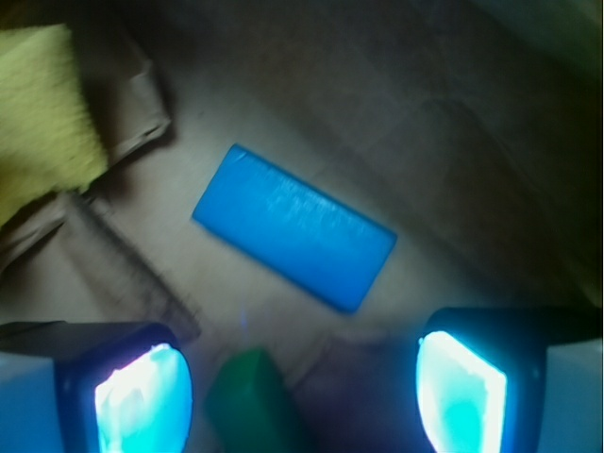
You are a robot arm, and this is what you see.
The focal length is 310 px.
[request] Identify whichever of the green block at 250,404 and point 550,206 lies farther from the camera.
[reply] point 550,206
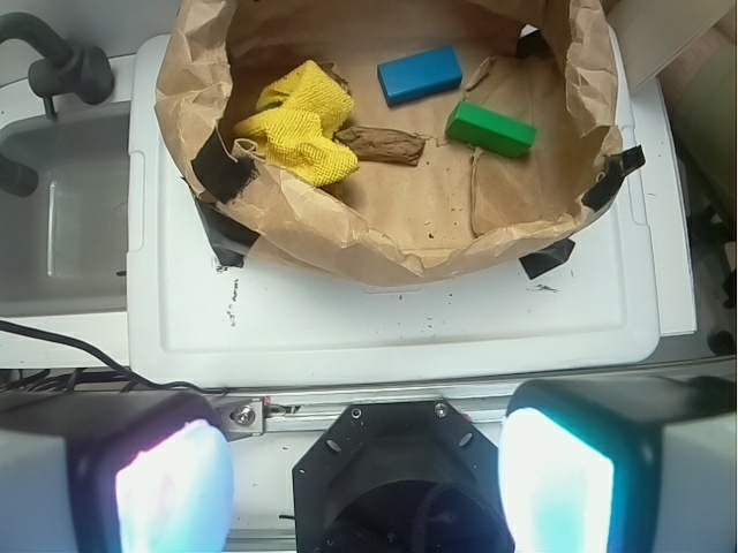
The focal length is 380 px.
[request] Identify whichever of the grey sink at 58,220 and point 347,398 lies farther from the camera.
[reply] grey sink at 58,220
